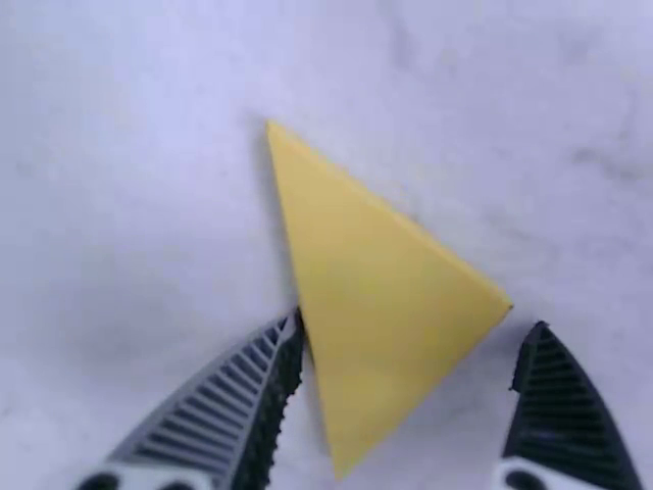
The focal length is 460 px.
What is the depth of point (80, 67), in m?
0.106
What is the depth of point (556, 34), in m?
0.099
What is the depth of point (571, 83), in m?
0.102
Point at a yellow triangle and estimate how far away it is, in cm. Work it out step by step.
Pixel: (395, 308)
Opposite edges: (300, 301), (469, 266)
Size in the image = √((469 − 300)² + (301 − 266)²) = 173 px
True size ≈ 4.3 cm
Depth = focal length × true size ÷ size in the image = 460 × 4.3 ÷ 173 = 11.4 cm
